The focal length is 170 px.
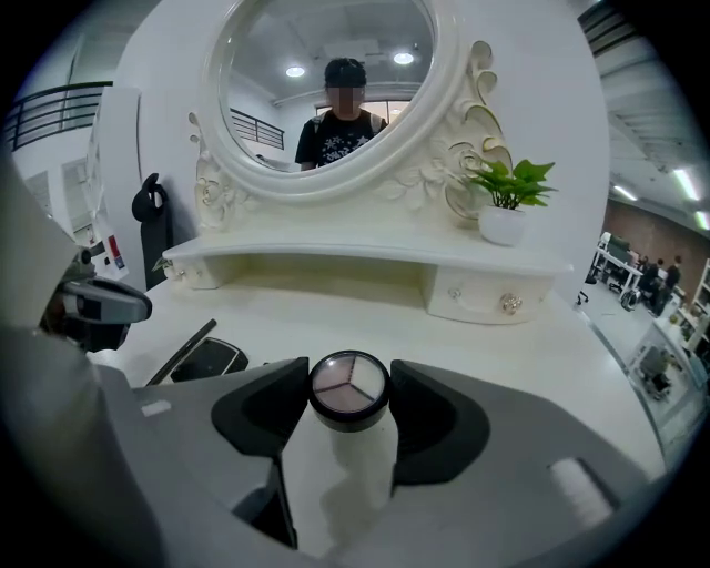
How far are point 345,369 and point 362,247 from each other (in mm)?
118

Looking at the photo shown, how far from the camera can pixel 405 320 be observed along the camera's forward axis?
0.649ft

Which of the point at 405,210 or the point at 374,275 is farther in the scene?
the point at 374,275

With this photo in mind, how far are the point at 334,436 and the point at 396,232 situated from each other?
231 millimetres

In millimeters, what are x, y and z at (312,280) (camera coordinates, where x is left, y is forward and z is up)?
(73, 300, 0)

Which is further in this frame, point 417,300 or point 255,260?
point 255,260

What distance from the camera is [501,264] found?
130 mm

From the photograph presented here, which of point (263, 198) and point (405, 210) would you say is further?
point (263, 198)

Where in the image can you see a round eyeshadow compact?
(348,388)

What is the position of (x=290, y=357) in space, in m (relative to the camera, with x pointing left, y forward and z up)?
(0.064, 0.158, -0.080)

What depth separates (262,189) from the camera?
26.4 centimetres

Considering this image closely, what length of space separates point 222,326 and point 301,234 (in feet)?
0.57

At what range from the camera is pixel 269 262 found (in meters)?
0.34

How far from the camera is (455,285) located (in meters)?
0.17

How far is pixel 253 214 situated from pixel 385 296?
309mm

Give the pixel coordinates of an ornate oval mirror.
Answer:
[322, 89]

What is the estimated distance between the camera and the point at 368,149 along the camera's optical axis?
0.20m

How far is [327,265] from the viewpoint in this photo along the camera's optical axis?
319 millimetres

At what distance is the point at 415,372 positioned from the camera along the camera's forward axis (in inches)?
2.66
